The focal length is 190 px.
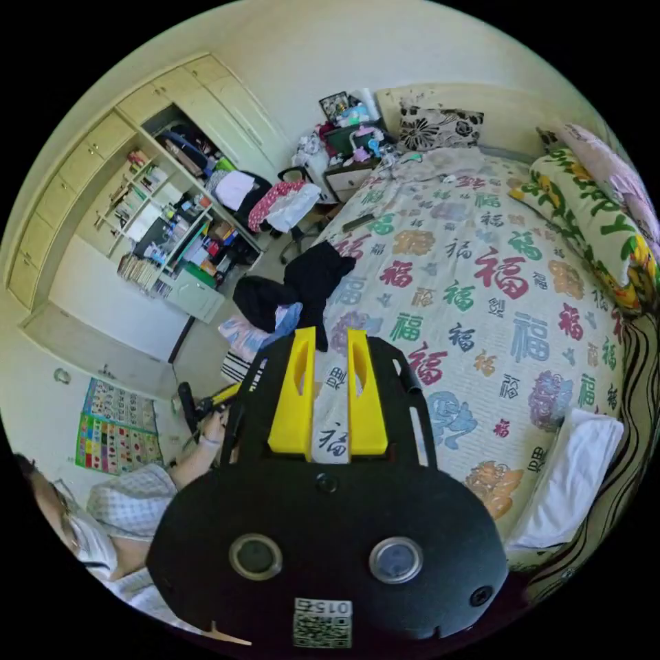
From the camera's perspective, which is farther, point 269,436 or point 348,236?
point 348,236

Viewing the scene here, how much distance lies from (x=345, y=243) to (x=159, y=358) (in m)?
3.436

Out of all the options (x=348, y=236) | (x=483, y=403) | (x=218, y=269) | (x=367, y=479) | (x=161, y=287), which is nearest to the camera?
(x=367, y=479)

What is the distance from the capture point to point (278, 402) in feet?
0.242

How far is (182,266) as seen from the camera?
2.003 m

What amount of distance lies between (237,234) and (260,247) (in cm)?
36.3

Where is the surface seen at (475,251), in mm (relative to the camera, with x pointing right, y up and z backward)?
(617, 358, -648)

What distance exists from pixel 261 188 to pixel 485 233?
2.026 m

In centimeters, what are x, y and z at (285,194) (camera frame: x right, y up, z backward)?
(-44.4, 137.7, -156.5)

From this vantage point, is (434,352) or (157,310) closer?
(434,352)

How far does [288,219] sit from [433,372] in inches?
59.50

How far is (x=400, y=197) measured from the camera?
1019mm

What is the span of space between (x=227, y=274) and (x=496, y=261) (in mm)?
3395

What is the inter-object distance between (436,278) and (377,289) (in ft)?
0.835

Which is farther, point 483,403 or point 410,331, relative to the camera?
point 410,331

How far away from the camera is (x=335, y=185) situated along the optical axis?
175.0 centimetres

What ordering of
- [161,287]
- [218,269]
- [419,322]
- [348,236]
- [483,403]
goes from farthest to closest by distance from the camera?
[218,269] → [161,287] → [348,236] → [419,322] → [483,403]

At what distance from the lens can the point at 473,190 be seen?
0.783m

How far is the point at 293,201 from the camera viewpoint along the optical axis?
1.433 metres

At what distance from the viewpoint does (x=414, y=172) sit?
1.043 metres

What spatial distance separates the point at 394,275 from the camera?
0.788 meters

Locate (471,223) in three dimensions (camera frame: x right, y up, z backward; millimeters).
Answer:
(691, 555, -712)

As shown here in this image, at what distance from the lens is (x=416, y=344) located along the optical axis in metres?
0.628
